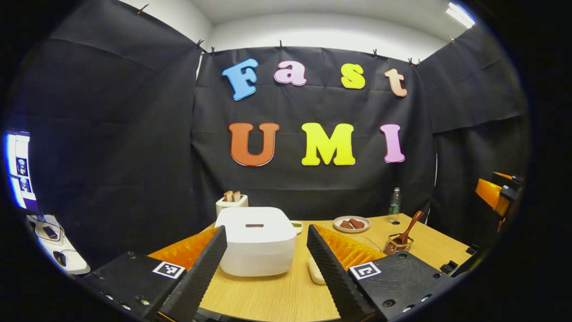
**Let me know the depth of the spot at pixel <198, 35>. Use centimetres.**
~126.8 cm

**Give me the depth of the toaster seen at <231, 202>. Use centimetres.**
~77.8 cm

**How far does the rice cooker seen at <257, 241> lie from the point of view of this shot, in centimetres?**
~36.6 cm

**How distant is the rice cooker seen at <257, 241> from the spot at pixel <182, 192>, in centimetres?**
~80.0 cm

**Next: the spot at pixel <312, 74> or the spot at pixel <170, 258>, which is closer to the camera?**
the spot at pixel <170, 258>

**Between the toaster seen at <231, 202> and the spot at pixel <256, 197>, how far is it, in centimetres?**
~27.9 cm

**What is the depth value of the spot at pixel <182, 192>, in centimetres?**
~92.2 cm

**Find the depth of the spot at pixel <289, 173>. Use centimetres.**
~106.4 cm

